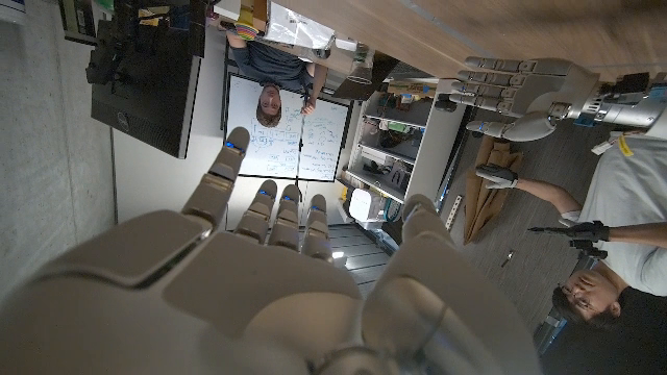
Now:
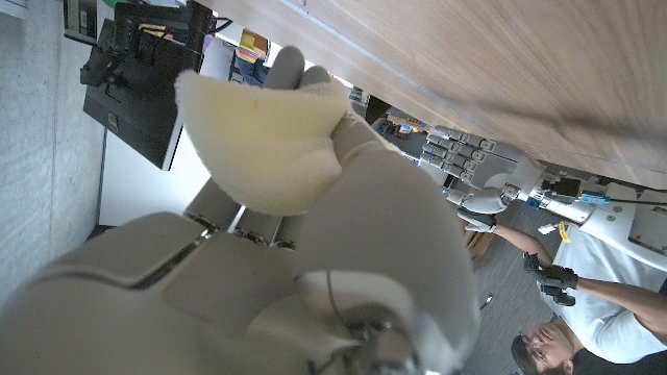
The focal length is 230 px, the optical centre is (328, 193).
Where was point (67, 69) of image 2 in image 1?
[68, 80]
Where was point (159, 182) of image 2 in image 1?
[171, 186]
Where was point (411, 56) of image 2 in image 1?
out of view
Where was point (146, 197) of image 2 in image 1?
[160, 202]
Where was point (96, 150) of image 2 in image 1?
[106, 162]
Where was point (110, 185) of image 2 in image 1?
[124, 194]
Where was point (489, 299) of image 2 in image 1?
[510, 255]
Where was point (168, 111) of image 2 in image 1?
[176, 98]
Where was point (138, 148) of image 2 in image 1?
[151, 141]
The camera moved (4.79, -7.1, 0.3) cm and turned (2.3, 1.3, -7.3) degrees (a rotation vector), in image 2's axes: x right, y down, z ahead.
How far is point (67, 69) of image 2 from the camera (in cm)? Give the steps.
In image 1: (68, 80)
Lens distortion: small, but non-square pixels can throw off triangulation
Depth by eye ≈ 117.9 cm
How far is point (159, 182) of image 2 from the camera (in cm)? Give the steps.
In image 1: (171, 186)
Lens distortion: small
Corrected for the turn = (171, 186) rotated by (-2.3, -1.3, 7.3) degrees = (165, 175)
Parallax in y = 175 − 182 = -7 px, too small to triangulate
Depth by eye ≈ 212.1 cm
